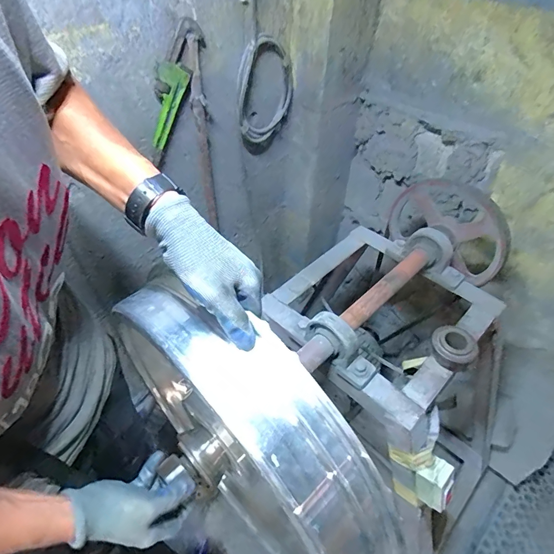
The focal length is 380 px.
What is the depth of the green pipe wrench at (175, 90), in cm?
72.4
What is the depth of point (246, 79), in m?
0.863
